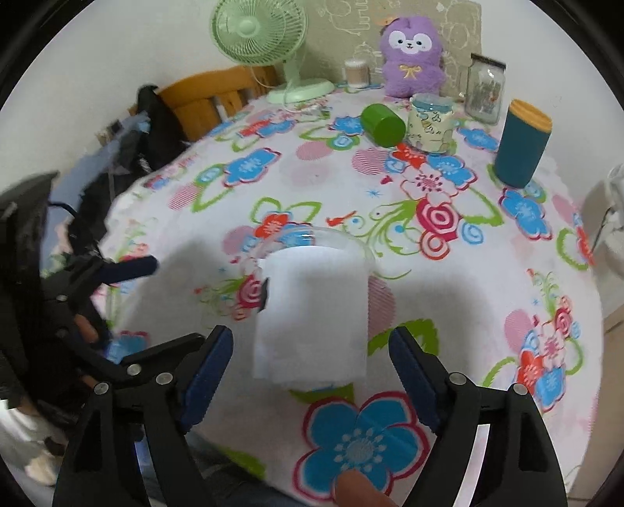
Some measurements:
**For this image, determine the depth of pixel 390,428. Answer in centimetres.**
12.2 cm

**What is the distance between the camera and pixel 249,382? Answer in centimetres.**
15.5 cm

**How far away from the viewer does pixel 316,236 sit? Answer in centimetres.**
21.7 cm

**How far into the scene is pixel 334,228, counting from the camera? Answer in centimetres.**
21.9 cm

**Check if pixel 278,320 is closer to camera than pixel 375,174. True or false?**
true

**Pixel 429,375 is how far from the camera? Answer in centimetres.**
7.4 cm

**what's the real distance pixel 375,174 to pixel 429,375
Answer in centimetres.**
23.1 cm

